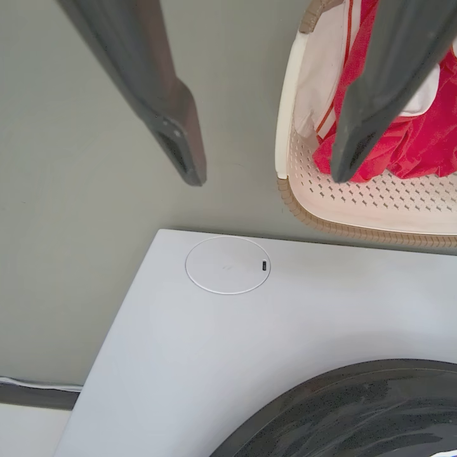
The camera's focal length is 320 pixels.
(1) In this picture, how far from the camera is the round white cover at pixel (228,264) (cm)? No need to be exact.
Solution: Roughly 40 cm
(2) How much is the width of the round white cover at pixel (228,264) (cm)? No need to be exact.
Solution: Roughly 11 cm
